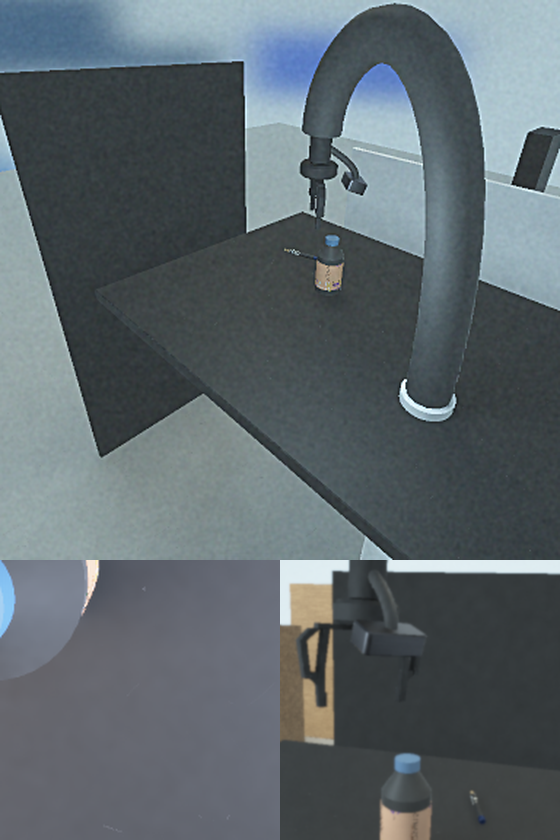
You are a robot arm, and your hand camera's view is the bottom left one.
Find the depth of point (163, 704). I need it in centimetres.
approximately 27.9 cm
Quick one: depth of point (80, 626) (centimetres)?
approximately 26.6 cm
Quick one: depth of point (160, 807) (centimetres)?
approximately 29.8 cm
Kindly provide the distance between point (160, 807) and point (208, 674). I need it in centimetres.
approximately 7.7 cm
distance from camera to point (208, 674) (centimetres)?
approximately 27.5 cm
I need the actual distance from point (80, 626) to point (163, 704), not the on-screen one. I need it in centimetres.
approximately 5.7 cm
